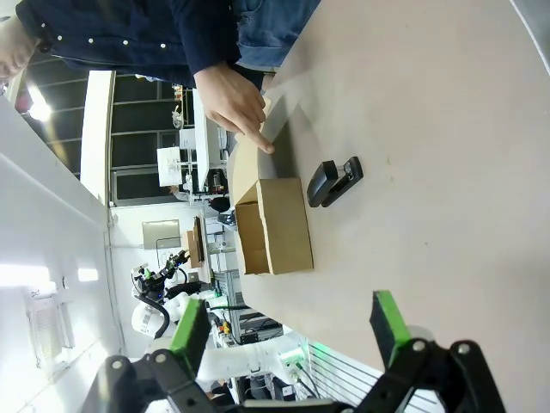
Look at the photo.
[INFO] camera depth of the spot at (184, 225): 6.224 meters
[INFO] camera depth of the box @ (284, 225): 0.577 meters
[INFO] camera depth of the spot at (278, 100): 0.669 meters
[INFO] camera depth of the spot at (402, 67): 0.306 meters
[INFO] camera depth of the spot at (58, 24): 0.491 meters
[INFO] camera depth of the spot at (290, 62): 0.585 meters
